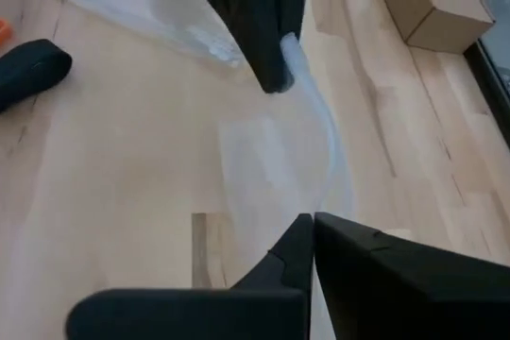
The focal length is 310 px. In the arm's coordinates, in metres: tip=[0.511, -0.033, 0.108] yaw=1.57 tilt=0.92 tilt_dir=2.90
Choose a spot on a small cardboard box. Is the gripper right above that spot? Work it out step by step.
Small cardboard box: pixel (442, 25)
Where the gripper would land: (249, 278)
Gap right in the picture ≈ 0.207 m
Gap up in the picture ≈ 0.295 m
Picture right, in the arm's axes = (cos(yaw), sin(yaw)) = (cos(1.57), sin(1.57)) = (0.001, 1.000)
Picture up, in the arm's axes = (-sin(yaw), cos(yaw)) = (-1.000, 0.001)
Move = gap right * picture right + gap up * picture up = 0.207 * (0.001, 1.000) + 0.295 * (-1.000, 0.001) = (-0.295, 0.207) m
New position = tip + move = (0.511, -0.033) + (-0.295, 0.207) = (0.216, 0.174) m
Distance to move = sqrt((-0.295)^2 + 0.207^2) = 0.360 m
Lined up (within 0.02 m)? 0.360 >= 0.02, so no
